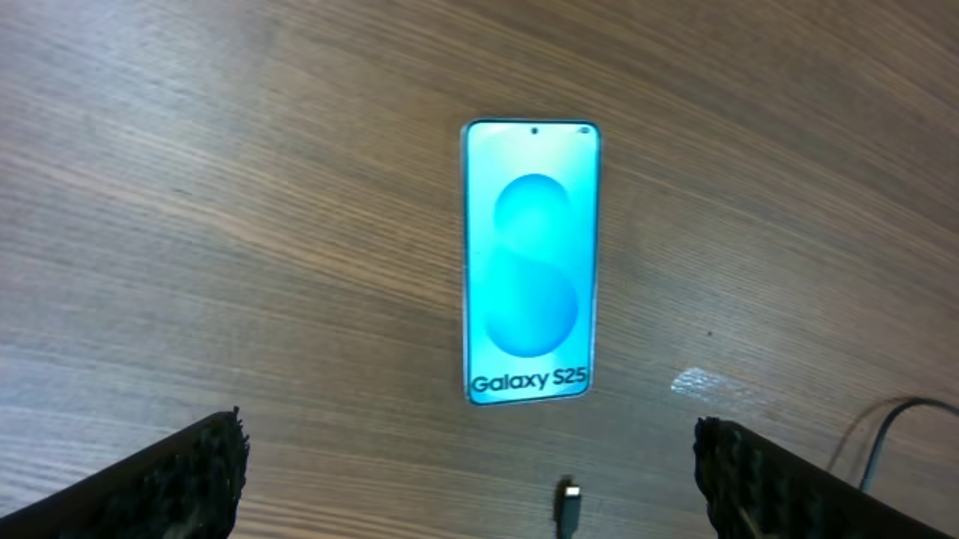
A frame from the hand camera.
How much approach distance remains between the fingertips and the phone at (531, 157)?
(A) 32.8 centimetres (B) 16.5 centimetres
(B) 16.5 centimetres
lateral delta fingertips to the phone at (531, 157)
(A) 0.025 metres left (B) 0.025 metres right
(B) 0.025 metres right
